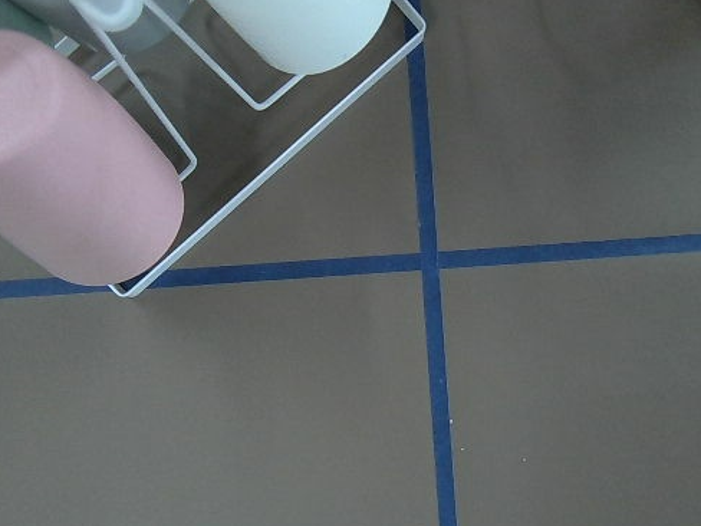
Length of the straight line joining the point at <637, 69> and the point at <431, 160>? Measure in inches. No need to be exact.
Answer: Going straight from the point at <637, 69> to the point at <431, 160> covers 6 in.
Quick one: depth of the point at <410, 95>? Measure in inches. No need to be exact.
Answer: Measured from the camera, the point at <410, 95> is 17 in away.
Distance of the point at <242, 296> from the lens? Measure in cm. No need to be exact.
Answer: Measured from the camera, the point at <242, 296> is 42 cm away.
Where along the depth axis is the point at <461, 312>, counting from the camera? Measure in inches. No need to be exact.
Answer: The point at <461, 312> lies at roughly 16 in from the camera.
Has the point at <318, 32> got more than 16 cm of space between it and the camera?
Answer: Yes.
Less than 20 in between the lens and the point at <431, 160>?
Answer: Yes.
